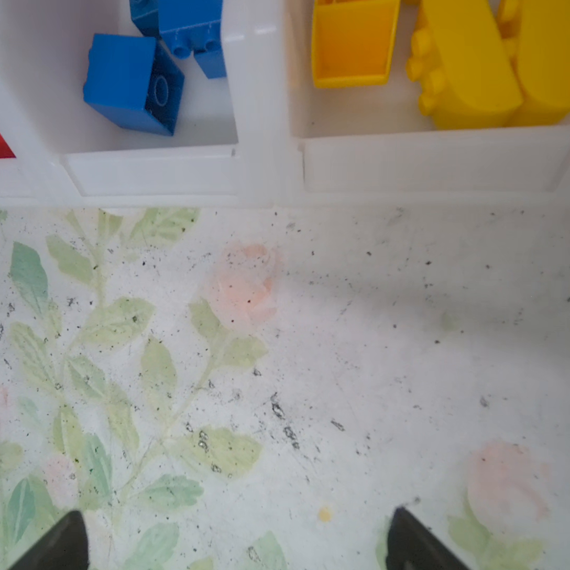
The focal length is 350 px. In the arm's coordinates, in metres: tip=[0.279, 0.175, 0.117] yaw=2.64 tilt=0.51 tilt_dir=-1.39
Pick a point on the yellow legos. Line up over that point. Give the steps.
Yellow legos: pixel (461, 66)
Going straight down, the gripper lands at: (306, 403)
Gap right in the picture ~ 0.063 m
Gap up in the picture ~ 0.139 m
Picture right, in the arm's axes = (cos(yaw), sin(yaw)) = (cos(2.64), sin(2.64)) = (-0.877, 0.481)
Picture up, in the arm's axes = (-sin(yaw), cos(yaw)) = (-0.481, -0.877)
Move = gap right * picture right + gap up * picture up = 0.063 * (-0.877, 0.481) + 0.139 * (-0.481, -0.877) = (-0.122, -0.092) m
Goal = tip + move = (0.279, 0.175) + (-0.122, -0.092) = (0.157, 0.083) m
Distance to move = sqrt((-0.122)**2 + (-0.092)**2) = 0.153 m
Already lined up (within 0.02 m)? 0.153 >= 0.02, so no
